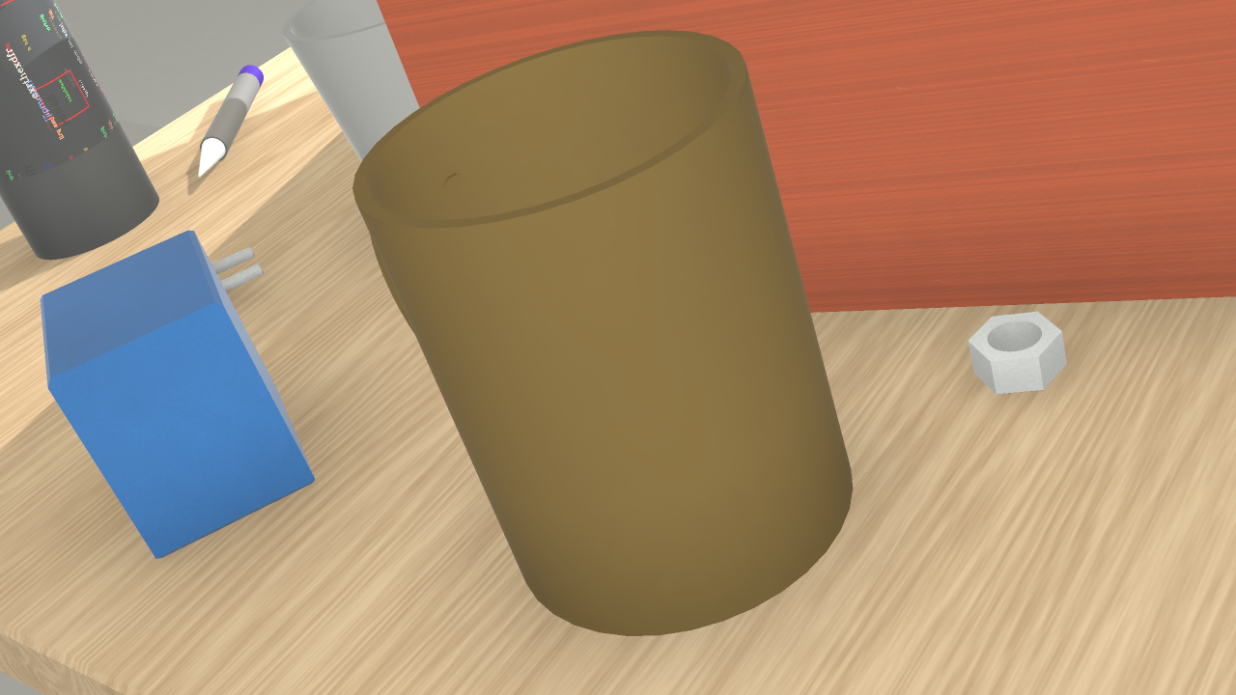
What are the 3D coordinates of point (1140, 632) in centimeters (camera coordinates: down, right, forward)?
(5.4, 10.0, 25.8)

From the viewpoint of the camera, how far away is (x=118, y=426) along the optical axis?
14.01 inches

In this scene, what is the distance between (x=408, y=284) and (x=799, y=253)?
0.143m

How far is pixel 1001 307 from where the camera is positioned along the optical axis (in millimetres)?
359

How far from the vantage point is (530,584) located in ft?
1.030

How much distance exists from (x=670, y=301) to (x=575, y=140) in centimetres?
7.9

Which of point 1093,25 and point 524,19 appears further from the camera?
point 524,19

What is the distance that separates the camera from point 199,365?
358 mm

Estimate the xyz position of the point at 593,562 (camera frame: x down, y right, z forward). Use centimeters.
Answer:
(4.6, -0.5, 28.7)

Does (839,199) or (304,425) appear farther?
(304,425)

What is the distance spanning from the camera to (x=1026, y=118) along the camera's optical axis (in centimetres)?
32.6

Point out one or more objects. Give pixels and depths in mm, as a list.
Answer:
- marker (230, 117): 660 mm
- block (170, 394): 358 mm

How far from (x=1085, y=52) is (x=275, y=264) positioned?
12.69 inches

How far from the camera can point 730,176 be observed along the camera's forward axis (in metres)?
0.255

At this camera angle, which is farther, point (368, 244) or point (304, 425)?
point (368, 244)

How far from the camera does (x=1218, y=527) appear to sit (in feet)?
0.900

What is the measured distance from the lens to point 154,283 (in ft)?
1.238
